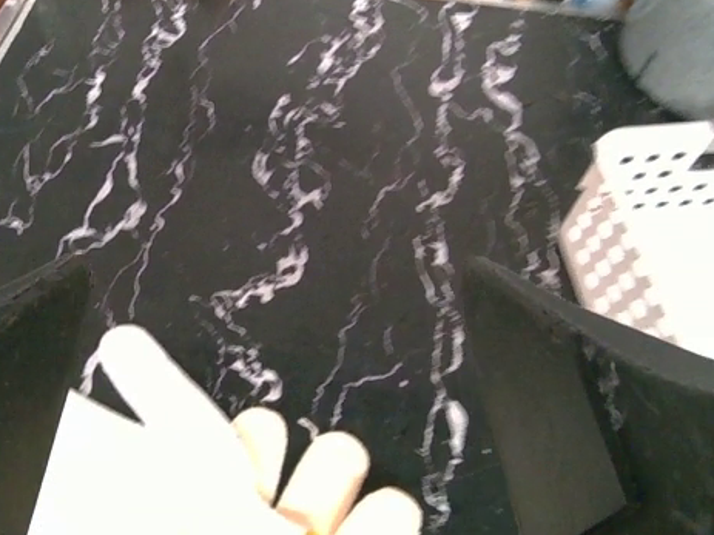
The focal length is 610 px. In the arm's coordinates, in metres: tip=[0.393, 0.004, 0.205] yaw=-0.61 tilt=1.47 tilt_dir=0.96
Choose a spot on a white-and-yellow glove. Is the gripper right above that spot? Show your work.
White-and-yellow glove: at (196, 467)
Spot straight below the gripper: (269, 445)
Offset right in the image ~ -0.036 m
Offset up in the image ~ -0.012 m
Image right, in the arm's axes = (cos(yaw), sin(yaw)) = (cos(-0.61), sin(-0.61)) = (0.820, -0.573)
Image up, in the arm's axes = (-sin(yaw), cos(yaw)) = (0.573, 0.820)
Move = offset right * image right + offset up * image up = -0.036 * (0.820, -0.573) + (-0.012) * (0.573, 0.820) = (-0.036, 0.011) m
Goal = tip + move = (0.393, 0.004) + (-0.036, 0.011) = (0.357, 0.015) m
Length of the move = sqrt((-0.036)**2 + 0.011**2) = 0.038 m
Lined up (within 0.02 m)? 0.038 >= 0.02, so no
